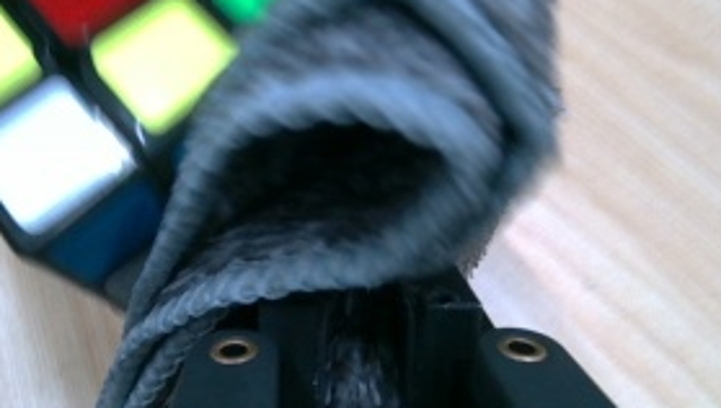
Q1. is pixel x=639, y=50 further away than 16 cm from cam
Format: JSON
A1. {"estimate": true}

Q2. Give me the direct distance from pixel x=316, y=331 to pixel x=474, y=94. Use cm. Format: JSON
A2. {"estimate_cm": 3.6}

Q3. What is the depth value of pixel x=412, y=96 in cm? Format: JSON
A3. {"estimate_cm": 6.4}

